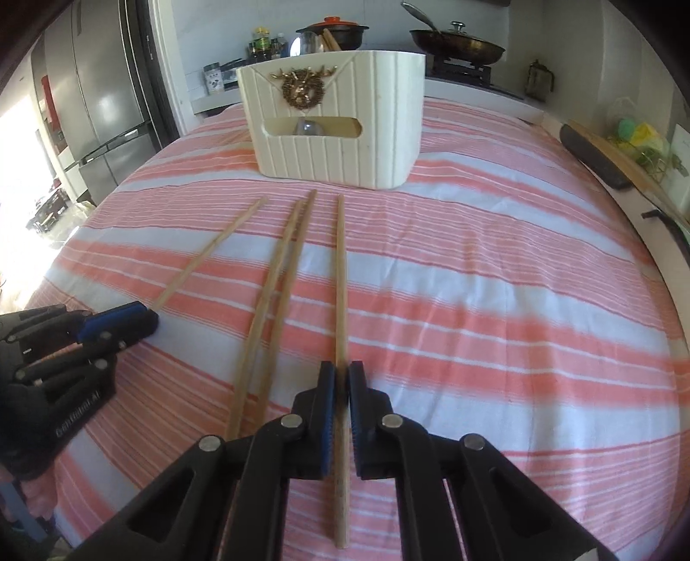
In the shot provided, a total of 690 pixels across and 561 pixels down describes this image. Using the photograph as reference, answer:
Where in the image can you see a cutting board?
(604, 151)

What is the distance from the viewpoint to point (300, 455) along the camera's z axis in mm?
63

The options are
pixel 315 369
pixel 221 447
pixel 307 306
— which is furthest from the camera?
pixel 307 306

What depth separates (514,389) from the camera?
0.111 meters

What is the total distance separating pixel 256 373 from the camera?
4.91 inches

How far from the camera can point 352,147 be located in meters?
0.192

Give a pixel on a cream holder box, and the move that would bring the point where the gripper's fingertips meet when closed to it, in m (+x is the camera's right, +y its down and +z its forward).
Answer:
(337, 143), offset (-0.004, -0.165, 0.064)

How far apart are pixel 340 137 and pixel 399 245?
107mm

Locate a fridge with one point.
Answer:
(99,99)

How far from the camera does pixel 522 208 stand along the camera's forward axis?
0.200 m

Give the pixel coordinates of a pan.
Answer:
(456, 43)

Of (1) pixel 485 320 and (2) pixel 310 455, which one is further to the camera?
(1) pixel 485 320

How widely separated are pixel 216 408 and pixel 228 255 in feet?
0.361

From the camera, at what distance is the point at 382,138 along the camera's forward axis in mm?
178

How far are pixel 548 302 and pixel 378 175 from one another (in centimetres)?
16.6

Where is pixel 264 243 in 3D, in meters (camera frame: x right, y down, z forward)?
(-0.055, -0.040, 0.185)

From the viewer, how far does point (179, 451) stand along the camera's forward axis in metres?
0.100

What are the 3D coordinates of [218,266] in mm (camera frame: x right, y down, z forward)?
(-87, -23, 175)

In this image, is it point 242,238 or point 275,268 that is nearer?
point 275,268

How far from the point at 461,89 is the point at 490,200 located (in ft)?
1.641

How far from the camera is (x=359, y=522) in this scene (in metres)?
0.082
